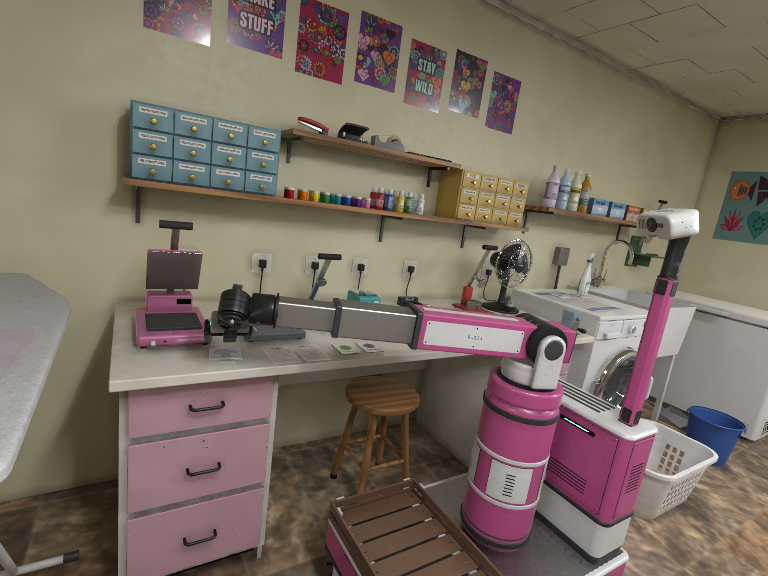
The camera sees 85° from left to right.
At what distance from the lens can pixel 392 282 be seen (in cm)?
218.2

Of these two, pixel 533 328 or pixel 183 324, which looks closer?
pixel 533 328

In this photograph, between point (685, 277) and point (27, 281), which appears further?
point (685, 277)

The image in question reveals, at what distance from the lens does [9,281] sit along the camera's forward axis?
1237 mm

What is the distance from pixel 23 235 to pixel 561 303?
92.33 inches

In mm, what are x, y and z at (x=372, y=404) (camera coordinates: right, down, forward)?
(-46, 463, 1656)

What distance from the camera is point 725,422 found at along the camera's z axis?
2.580 metres

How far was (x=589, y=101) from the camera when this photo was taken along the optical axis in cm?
261.2

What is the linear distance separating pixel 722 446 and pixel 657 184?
1.911 m

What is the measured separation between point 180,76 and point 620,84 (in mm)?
2649

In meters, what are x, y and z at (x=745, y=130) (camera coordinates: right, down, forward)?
(2.881, -1.255, 3.320)

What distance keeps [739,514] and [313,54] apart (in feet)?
9.590

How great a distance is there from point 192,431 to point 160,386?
0.737ft

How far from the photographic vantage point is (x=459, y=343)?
1.141 m

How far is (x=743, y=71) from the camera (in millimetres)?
2511

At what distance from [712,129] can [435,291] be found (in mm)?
2984

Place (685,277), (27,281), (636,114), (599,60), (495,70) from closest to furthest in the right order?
1. (27,281)
2. (495,70)
3. (599,60)
4. (636,114)
5. (685,277)

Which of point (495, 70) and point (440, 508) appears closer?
point (440, 508)

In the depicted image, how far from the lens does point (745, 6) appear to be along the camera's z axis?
6.033 ft

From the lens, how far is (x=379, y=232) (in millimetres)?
2069

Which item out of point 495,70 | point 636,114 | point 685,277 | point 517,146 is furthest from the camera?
point 685,277

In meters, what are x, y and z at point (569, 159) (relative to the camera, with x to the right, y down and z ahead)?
(1.179, -0.817, 2.648)

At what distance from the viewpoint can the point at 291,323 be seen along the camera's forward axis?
1.045 meters
